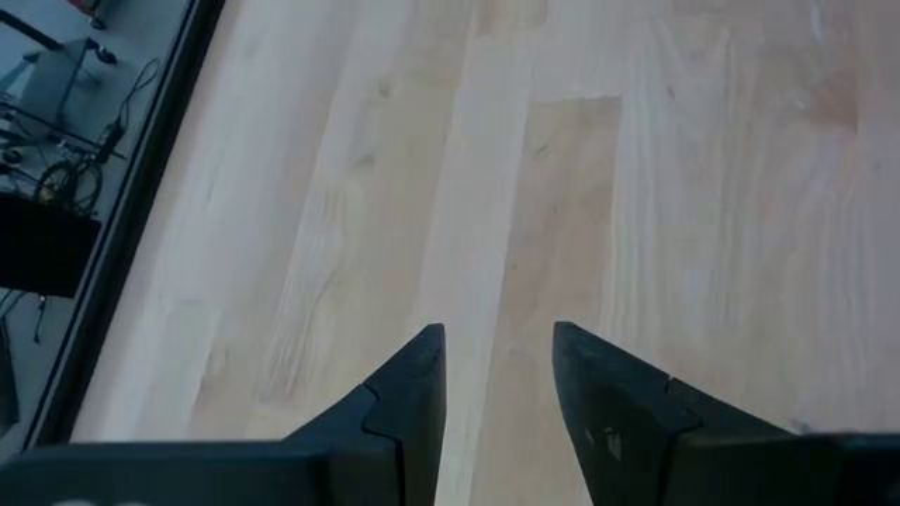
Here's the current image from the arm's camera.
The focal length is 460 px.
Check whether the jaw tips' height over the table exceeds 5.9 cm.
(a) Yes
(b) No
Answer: (a)
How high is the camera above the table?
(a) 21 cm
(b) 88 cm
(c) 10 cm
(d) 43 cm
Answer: (a)
